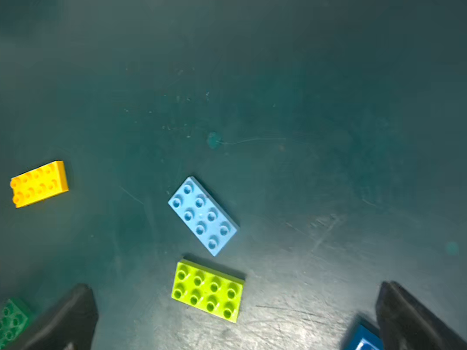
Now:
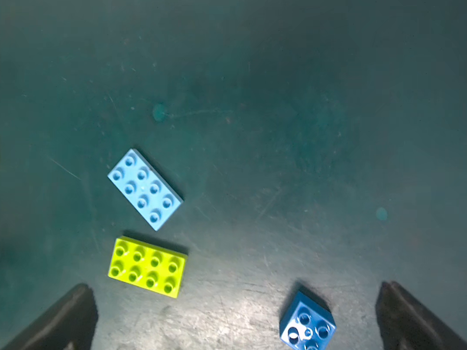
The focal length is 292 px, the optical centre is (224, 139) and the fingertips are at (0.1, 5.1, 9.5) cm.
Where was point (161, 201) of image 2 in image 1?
[218, 228]
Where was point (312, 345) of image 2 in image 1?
out of view
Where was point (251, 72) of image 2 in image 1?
[303, 98]
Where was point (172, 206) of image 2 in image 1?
[228, 234]
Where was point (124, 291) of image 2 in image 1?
[186, 311]
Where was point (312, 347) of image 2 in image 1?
out of view
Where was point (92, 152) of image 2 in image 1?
[153, 178]
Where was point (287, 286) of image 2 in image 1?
[348, 318]
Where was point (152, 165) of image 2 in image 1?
[208, 192]
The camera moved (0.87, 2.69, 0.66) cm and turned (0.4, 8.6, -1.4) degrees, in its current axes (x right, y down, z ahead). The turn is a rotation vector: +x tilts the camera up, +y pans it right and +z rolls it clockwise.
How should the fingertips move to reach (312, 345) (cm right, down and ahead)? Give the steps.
Match in image 1: out of view, so can't triangulate
Depth by eye ≈ 23.0 cm
Right of the camera ≈ 7.0 cm
Down from the camera ≈ 15.2 cm
From the fingertips = (right, down, depth) − fingertips = (7.0, 15.2, 23.0) − (0.1, 5.1, 9.5) = (6.9, 10.1, 13.5) cm
Between the fingers? no
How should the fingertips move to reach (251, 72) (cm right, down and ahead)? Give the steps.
Match in image 1: (303, 98)
Lens distortion: small, but non-square pixels can throw off triangulation
Depth by eye ≈ 27.7 cm
Right of the camera ≈ 2.6 cm
Down from the camera ≈ -5.9 cm
From the fingertips = (right, down, depth) − fingertips = (2.6, -5.9, 27.7) − (0.1, 5.1, 9.5) = (2.5, -11.0, 18.2) cm
Between the fingers? no
